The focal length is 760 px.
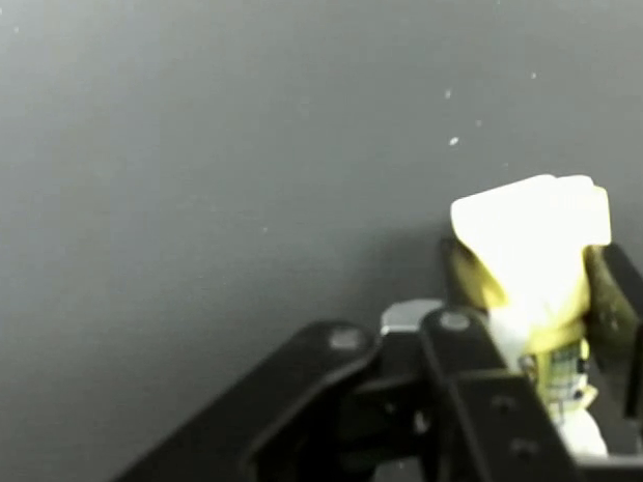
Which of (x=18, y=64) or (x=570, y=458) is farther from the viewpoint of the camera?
(x=18, y=64)

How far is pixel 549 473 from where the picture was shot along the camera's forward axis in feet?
0.28

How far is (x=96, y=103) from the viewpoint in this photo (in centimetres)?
21.0

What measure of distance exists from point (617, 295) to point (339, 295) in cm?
8.9

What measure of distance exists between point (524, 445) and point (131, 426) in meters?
0.16

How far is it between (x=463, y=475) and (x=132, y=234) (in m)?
0.14

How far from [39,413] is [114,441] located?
2.2 centimetres

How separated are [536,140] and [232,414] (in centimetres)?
13.6

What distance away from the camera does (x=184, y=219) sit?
0.702ft

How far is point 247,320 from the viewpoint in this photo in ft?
0.72

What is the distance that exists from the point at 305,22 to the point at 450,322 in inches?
4.30

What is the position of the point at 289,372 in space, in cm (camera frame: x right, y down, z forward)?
(-0.4, 1.9, 11.4)

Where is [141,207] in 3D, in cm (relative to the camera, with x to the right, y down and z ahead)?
(-4.9, -0.9, 21.4)

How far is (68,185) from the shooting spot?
0.700 feet

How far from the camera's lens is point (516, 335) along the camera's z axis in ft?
0.53

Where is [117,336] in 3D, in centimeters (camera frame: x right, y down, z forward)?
(-5.6, 2.6, 22.0)

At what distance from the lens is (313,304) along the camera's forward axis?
217 mm

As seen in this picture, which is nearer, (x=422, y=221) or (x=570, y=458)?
(x=570, y=458)

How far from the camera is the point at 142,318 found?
21.9 centimetres

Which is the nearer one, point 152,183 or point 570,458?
point 570,458

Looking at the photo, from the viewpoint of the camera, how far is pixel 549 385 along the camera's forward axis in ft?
0.54
